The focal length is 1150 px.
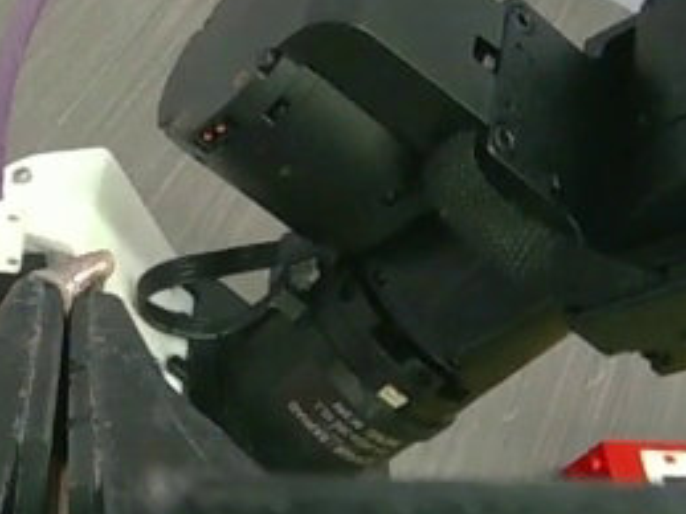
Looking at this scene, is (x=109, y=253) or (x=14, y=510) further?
(x=109, y=253)

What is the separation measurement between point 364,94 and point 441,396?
89 millimetres

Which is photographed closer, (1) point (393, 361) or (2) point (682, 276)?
(2) point (682, 276)

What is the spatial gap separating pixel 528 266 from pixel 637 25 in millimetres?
62

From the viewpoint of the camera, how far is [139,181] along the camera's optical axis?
53.4 cm

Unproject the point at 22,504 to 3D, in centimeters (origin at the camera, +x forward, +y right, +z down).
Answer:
(7.6, -2.2, 1.7)

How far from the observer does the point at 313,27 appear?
0.237 metres

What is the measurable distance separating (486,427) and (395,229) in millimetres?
269

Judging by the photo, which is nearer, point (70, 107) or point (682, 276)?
point (682, 276)

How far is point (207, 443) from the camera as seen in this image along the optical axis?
92 mm

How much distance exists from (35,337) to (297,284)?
18.5 centimetres

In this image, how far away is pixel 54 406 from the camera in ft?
0.327

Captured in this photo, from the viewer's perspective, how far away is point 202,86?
10.26 inches

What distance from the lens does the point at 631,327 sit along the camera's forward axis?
25.9 cm

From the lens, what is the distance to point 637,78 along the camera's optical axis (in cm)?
26.2

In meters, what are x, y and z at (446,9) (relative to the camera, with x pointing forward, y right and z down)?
(0.256, 0.021, -0.054)

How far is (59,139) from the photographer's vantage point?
1.747 ft

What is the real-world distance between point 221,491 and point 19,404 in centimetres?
6.7

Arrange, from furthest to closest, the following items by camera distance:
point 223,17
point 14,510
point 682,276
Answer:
point 223,17 → point 682,276 → point 14,510

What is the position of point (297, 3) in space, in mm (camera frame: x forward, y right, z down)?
(243, -10, -53)

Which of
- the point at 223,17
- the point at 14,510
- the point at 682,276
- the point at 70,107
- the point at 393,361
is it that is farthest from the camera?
the point at 70,107

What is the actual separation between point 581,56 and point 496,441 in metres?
0.275

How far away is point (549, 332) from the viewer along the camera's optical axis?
28.6cm
